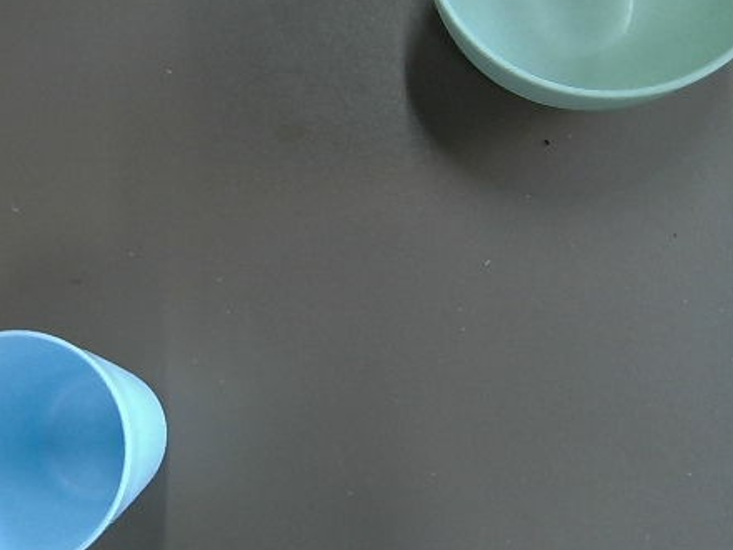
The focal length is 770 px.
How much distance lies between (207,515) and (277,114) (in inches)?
6.89

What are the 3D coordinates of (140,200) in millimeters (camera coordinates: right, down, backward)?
(-100, -33, -335)

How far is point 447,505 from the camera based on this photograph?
31.4 cm

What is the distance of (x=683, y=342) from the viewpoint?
1.061ft

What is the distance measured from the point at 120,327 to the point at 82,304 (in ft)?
0.066

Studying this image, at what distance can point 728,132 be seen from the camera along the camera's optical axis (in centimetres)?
33.8

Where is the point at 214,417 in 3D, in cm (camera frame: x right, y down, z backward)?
(-6.4, 6.0, -32.0)

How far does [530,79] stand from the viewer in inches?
11.04

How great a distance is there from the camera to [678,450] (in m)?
0.317

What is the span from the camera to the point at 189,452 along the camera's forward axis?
1.043ft

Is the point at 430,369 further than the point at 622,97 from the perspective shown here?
Yes

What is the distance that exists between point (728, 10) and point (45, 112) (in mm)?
288

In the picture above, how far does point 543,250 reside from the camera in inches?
13.00

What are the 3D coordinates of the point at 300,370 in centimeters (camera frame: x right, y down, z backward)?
(-2.8, 4.0, -32.3)

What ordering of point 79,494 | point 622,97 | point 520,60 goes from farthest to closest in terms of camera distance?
point 520,60
point 79,494
point 622,97

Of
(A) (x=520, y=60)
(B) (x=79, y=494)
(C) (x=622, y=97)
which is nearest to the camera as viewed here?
(C) (x=622, y=97)

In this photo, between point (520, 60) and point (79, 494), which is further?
point (520, 60)

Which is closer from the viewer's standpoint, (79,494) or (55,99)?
(79,494)

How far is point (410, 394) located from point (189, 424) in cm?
9.4

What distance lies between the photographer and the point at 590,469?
12.42 inches

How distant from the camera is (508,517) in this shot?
0.313 m

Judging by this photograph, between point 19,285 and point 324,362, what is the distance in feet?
0.454
